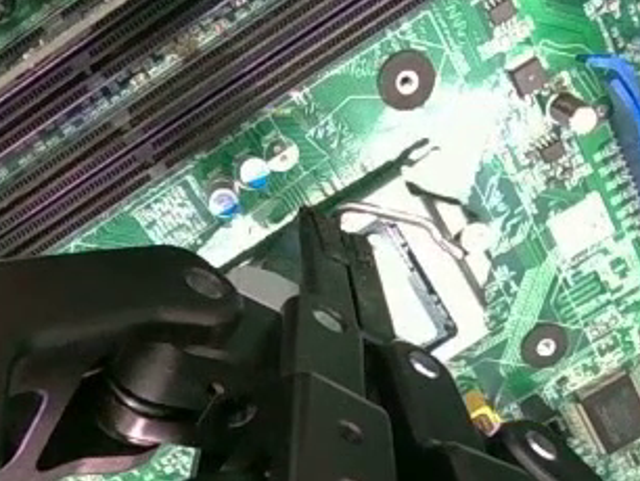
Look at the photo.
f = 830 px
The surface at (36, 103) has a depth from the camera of 15.6 cm.
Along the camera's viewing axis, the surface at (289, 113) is 17.3 cm out.
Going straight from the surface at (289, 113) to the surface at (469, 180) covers 4.3 cm.
